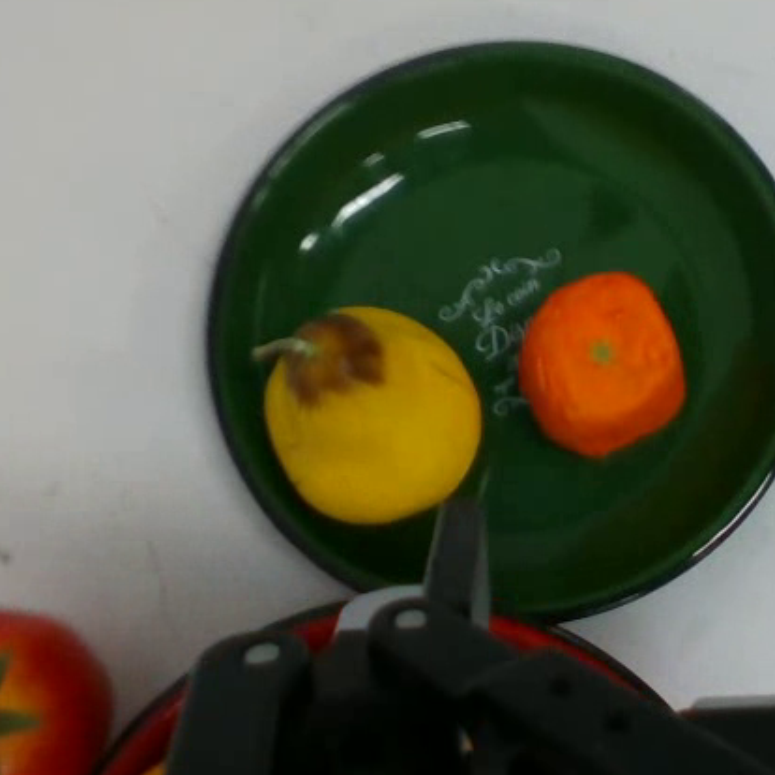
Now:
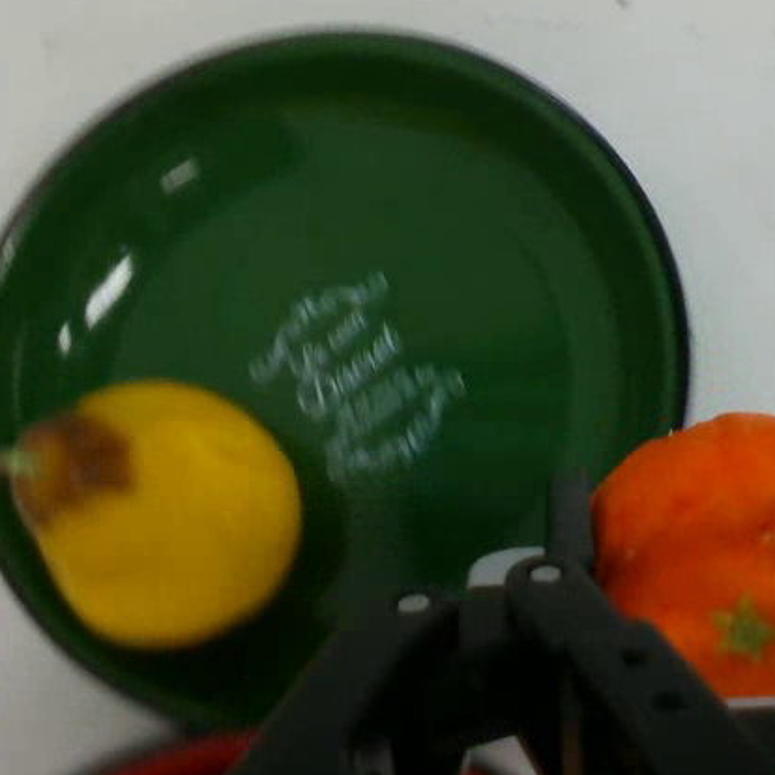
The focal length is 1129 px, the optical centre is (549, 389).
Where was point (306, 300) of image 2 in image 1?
[492, 263]
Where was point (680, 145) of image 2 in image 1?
out of view
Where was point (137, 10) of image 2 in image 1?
[378, 4]
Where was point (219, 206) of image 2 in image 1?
[430, 176]
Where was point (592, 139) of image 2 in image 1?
[756, 165]
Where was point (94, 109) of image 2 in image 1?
[332, 80]
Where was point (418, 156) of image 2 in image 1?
[601, 159]
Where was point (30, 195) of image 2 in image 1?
[288, 143]
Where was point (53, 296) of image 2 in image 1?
[289, 228]
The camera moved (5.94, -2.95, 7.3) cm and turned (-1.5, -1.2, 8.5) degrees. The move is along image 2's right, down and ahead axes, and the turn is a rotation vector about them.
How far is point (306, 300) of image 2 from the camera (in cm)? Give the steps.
Match in image 1: (492, 263)
Lens distortion: small
With the camera's turn undone = (492, 263) rotated by (1.5, 1.2, -8.5) degrees = (495, 241)
Parallax in x = 495 - 306 = 189 px
Pixels from centre = 495 - 549 = -54 px
Depth = (focal length · move right - pixels from centre · move ahead) / parallax = (1129 · 5.94 - (-54) · 7.3) / 189 = (6706.26 - (-394.2)) / 189 = 7100.46 / 189 = 37.6 cm
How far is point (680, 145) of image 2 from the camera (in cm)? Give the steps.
Match in image 1: out of view, so can't triangulate
Depth by eye ≈ 38.0 cm
